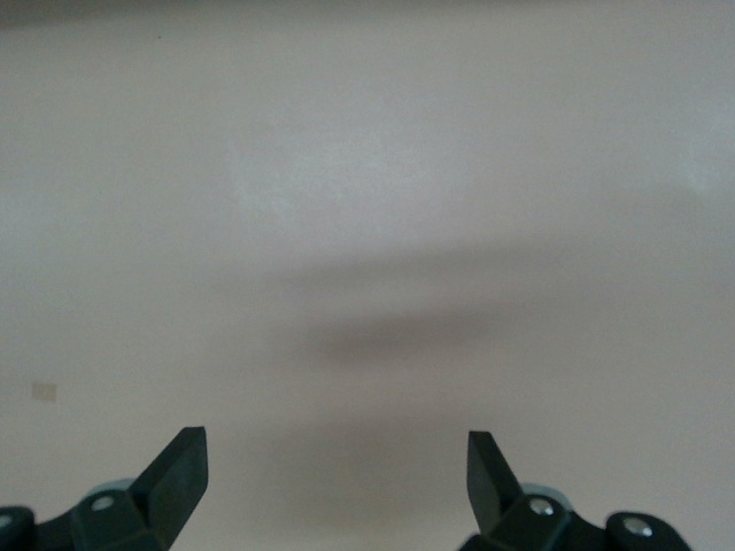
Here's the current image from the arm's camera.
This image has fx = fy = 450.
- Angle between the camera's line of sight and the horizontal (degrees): 82 deg
